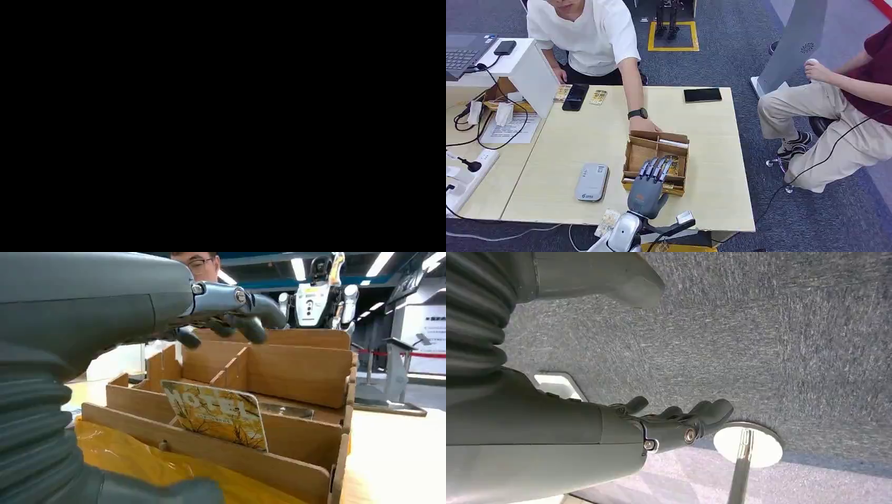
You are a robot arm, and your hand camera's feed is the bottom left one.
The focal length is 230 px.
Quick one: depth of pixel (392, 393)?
roughly 3.00 m
